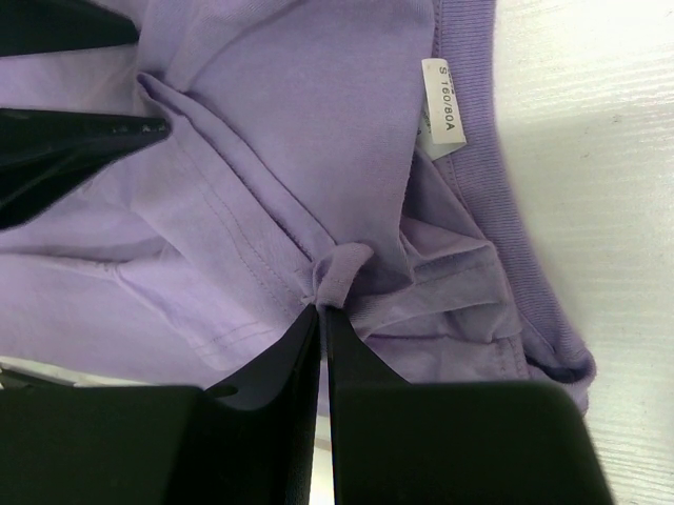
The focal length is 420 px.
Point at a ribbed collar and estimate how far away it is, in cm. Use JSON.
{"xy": [495, 158], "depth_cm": 13.4}
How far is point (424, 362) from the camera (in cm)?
16.2
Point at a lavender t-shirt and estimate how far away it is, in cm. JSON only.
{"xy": [296, 126], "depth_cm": 15.4}
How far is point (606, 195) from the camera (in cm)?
12.6
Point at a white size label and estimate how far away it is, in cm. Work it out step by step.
Position in the image: (442, 105)
Opposite edges: (423, 59), (445, 154)
Size in pixels = √((445 - 423)² + (154 - 59)²) = 98 px
True size ≈ 3.0 cm
Distance = focal length × true size / size in pixels = 420 × 3.0 / 98 = 12.9 cm
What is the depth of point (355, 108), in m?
0.14
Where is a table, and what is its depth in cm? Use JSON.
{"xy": [590, 210], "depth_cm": 13.0}
